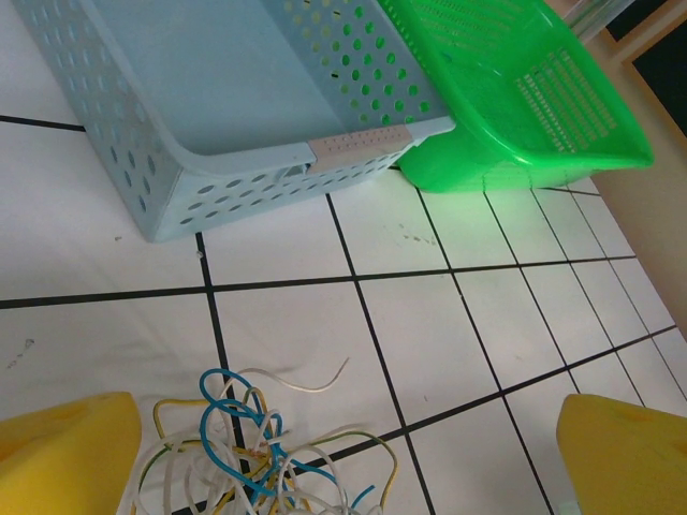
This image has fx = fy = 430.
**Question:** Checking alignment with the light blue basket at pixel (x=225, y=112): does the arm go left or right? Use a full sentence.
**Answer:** From the hand's current position, the light blue basket at pixel (x=225, y=112) is to the left.

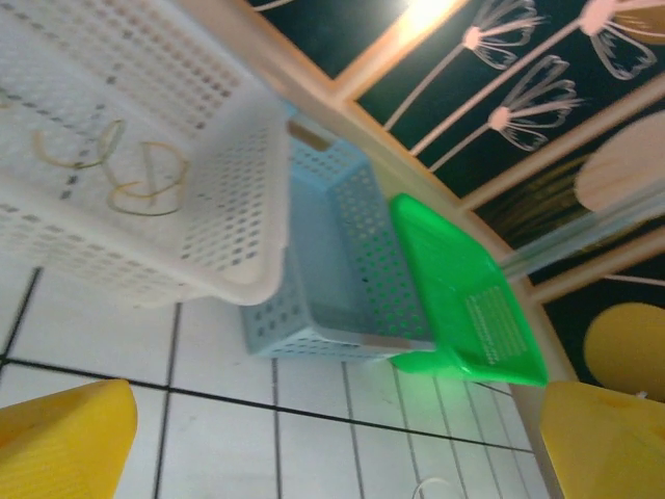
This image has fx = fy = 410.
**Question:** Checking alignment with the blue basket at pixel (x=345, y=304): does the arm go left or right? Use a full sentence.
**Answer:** From the hand's current position, the blue basket at pixel (x=345, y=304) is to the right.

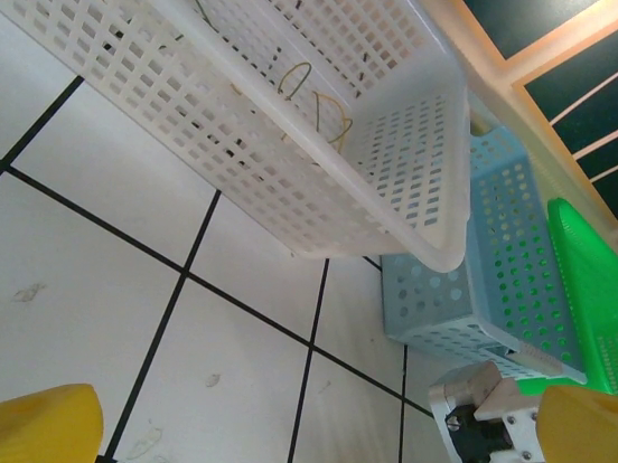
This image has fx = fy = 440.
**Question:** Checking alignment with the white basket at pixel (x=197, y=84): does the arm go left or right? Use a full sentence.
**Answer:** From the hand's current position, the white basket at pixel (x=197, y=84) is to the left.

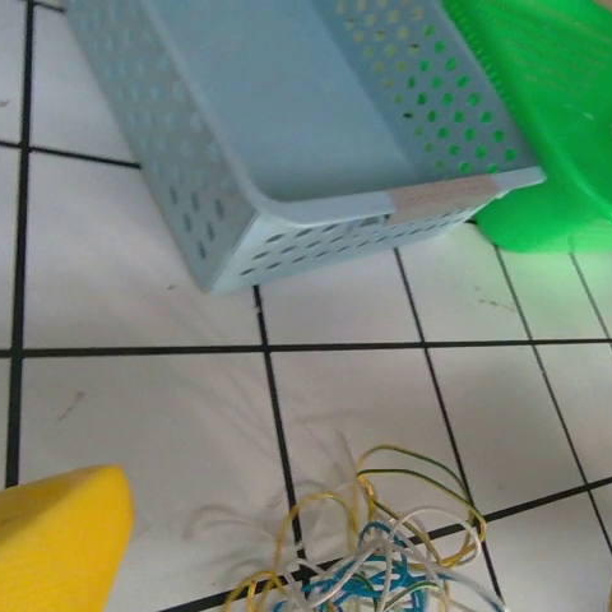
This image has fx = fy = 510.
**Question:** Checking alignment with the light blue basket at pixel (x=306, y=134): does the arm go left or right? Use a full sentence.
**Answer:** From the hand's current position, the light blue basket at pixel (x=306, y=134) is to the left.

